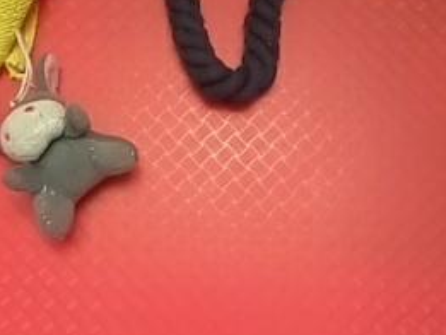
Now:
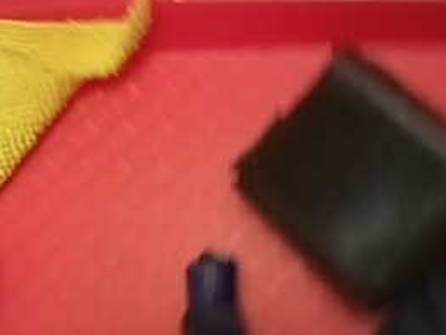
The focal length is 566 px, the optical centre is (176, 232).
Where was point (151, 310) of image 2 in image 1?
out of view
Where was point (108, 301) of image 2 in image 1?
out of view
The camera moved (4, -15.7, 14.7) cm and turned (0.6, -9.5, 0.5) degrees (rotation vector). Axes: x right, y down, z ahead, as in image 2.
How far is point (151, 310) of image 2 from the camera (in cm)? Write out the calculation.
Match in image 1: out of view, so can't triangulate
Estimated depth ≈ 15.9 cm
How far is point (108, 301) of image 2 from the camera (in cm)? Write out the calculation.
Match in image 1: out of view, so can't triangulate
Estimated depth ≈ 16.2 cm
